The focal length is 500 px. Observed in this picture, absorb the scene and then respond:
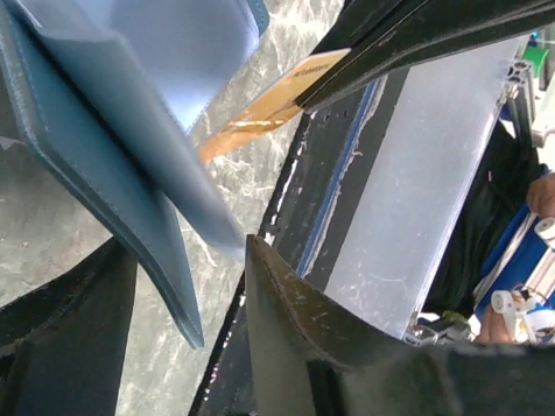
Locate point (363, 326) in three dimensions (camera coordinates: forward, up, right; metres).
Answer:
(0.086, -0.019, 0.014)

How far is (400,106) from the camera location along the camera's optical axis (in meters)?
0.410

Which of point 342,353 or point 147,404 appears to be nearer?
point 342,353

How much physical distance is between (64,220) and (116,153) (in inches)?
2.48

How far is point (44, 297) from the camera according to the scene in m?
0.090

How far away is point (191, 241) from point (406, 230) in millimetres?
363

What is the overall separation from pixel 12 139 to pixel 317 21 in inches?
7.08

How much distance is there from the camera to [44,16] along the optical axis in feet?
0.411

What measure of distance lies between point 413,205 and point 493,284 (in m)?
0.614

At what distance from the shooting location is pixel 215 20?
18.9cm

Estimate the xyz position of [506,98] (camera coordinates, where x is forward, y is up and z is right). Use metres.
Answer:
(0.785, 0.163, 0.335)

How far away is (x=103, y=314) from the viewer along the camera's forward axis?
9.8 centimetres

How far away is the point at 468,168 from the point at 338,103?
0.458 m

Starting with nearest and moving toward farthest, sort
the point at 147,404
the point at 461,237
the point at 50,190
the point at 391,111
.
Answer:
the point at 50,190 < the point at 147,404 < the point at 391,111 < the point at 461,237

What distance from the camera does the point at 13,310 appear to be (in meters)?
0.083

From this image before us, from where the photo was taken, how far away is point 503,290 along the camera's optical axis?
1.060 metres

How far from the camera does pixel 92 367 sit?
0.295 feet

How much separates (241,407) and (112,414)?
0.867 ft

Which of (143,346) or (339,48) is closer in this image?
(339,48)

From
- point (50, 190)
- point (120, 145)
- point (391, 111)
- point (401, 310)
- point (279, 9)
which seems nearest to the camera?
point (120, 145)

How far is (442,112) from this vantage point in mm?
522

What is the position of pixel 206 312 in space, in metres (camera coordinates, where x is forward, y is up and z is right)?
(0.280, -0.058, -0.040)
